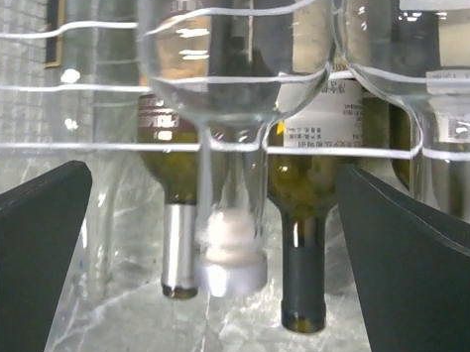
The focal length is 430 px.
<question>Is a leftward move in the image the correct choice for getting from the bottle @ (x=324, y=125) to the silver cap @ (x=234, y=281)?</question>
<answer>yes</answer>
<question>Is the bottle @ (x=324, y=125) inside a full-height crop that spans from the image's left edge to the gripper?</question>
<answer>no</answer>
